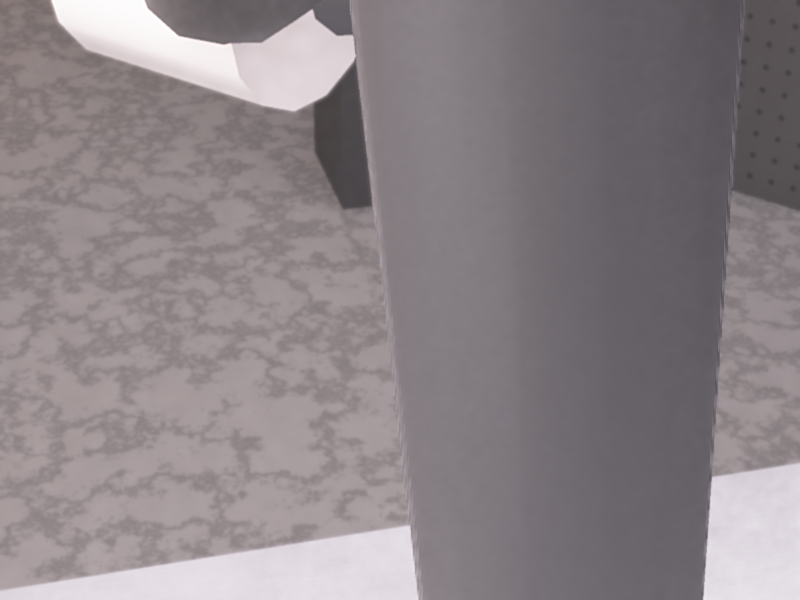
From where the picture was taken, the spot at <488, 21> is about 18 cm away.
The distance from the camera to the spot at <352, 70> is 265 cm.
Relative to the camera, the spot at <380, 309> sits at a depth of 248 cm.
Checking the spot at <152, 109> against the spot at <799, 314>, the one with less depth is the spot at <799, 314>.
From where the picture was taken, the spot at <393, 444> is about 214 cm away.
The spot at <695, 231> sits 20 cm from the camera.
